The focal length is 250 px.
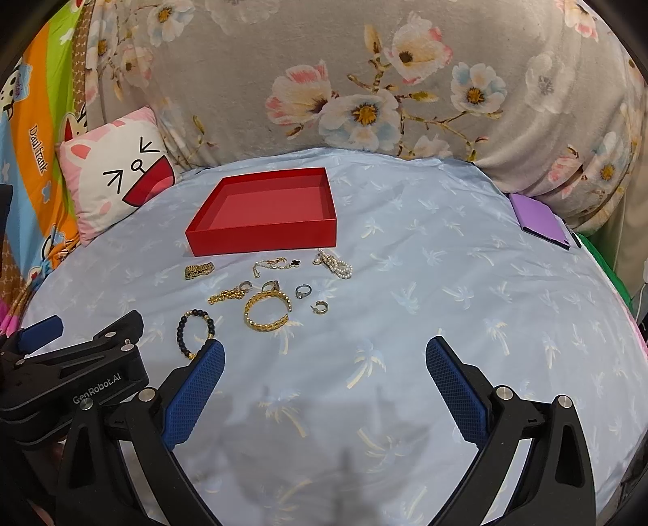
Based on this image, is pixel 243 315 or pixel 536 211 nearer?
pixel 243 315

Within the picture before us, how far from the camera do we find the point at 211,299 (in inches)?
12.27

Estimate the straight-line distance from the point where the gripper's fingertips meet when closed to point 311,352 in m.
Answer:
0.135

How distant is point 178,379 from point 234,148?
2.448ft

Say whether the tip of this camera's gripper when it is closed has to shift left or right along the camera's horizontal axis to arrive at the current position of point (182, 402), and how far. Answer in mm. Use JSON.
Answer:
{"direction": "left", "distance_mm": 50}

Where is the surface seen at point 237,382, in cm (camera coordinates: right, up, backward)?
(-9.0, -11.2, -22.7)

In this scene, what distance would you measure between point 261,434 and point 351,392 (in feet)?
0.309

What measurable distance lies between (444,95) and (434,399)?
670 millimetres

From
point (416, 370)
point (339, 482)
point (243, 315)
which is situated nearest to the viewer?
point (339, 482)

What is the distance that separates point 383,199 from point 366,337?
329 mm

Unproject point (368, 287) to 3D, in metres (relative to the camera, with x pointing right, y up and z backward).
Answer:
(0.056, -0.019, -0.325)

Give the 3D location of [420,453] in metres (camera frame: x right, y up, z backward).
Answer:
(0.085, -0.161, -0.169)

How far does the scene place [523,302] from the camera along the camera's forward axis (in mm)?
290

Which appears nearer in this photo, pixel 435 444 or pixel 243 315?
pixel 435 444

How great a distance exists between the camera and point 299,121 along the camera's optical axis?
1.950ft

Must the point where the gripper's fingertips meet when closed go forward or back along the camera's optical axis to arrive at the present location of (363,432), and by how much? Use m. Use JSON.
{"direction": "forward", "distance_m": 0.060}

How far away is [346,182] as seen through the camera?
562mm

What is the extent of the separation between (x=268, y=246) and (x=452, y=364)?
33.8 cm

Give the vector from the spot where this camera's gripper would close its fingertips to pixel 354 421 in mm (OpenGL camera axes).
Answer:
(25, -99, -69)

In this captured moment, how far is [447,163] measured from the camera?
62.1 cm

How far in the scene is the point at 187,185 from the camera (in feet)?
1.960

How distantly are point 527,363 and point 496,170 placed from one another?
0.593m

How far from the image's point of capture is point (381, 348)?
256mm

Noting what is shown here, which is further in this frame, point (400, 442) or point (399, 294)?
point (399, 294)

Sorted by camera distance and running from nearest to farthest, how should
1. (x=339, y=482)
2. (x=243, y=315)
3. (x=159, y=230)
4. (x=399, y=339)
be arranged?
(x=339, y=482) → (x=399, y=339) → (x=243, y=315) → (x=159, y=230)

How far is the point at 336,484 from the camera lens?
154mm

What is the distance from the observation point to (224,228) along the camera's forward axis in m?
0.354
